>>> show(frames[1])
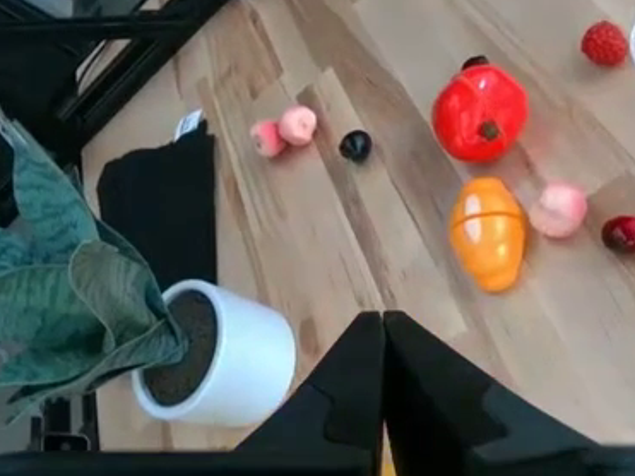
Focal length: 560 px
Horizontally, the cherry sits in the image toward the right.
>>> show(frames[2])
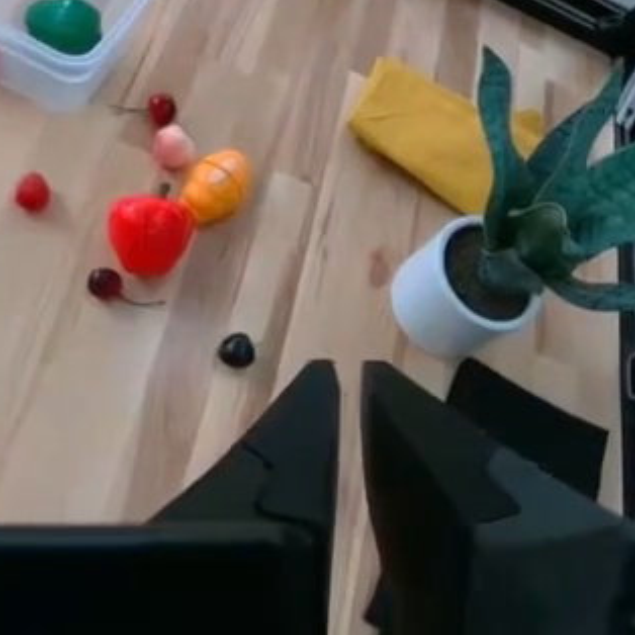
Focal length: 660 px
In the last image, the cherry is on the left.
